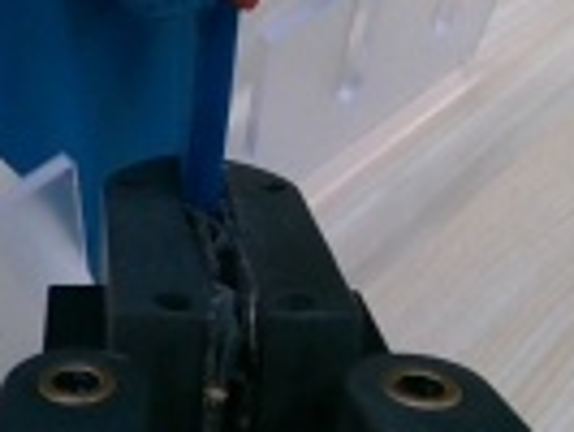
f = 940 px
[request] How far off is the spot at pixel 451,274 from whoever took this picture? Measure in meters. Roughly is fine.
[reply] 0.24 meters or so.
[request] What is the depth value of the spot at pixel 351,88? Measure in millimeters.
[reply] Somewhere near 236 millimeters.
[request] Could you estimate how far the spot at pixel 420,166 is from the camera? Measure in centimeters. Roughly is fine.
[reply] Approximately 26 centimeters.
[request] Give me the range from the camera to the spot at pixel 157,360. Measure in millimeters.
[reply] Approximately 84 millimeters.
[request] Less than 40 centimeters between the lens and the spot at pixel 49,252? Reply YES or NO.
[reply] YES
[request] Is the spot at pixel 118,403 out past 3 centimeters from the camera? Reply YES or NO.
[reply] YES
